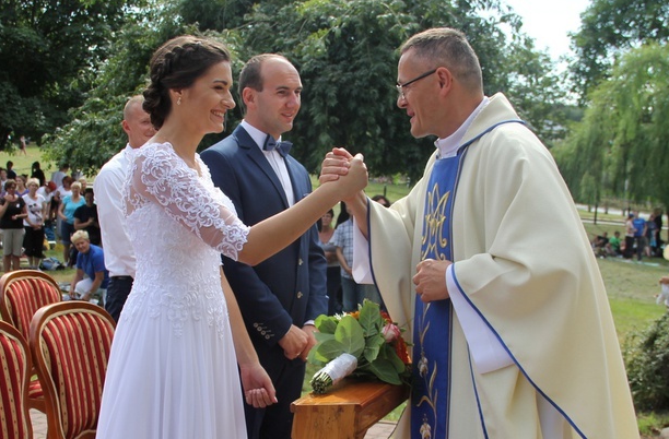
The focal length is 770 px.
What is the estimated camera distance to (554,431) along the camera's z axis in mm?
2518

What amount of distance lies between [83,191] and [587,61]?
44.3 meters

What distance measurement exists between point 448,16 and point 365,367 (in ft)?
26.4

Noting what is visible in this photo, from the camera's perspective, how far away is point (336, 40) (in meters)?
9.49

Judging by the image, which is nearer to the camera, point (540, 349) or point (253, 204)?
point (540, 349)

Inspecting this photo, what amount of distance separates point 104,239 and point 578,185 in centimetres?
3117

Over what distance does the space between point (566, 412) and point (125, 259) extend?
2.84 metres

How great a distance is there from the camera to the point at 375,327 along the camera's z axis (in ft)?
9.05

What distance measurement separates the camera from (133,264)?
4415 mm

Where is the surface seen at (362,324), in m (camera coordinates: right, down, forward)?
(0.10, 0.38, 2.78)

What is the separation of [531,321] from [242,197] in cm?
147

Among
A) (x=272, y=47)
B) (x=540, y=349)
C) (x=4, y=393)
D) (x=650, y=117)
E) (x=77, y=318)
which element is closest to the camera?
(x=540, y=349)

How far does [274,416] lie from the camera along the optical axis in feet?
11.2

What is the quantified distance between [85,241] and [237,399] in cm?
639

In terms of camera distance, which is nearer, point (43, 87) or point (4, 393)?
point (4, 393)

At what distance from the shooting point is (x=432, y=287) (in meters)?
2.57

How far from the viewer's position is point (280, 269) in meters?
3.43

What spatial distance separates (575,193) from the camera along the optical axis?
35.2 meters

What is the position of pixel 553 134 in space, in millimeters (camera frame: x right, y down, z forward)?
(9874, -3814, 34968)

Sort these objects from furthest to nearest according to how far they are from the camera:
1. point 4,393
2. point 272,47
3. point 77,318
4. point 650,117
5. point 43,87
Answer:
1. point 650,117
2. point 43,87
3. point 272,47
4. point 77,318
5. point 4,393

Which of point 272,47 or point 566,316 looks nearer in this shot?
point 566,316

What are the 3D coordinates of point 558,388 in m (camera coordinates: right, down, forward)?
(0.70, 0.53, 2.41)

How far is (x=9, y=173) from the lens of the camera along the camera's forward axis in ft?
69.5
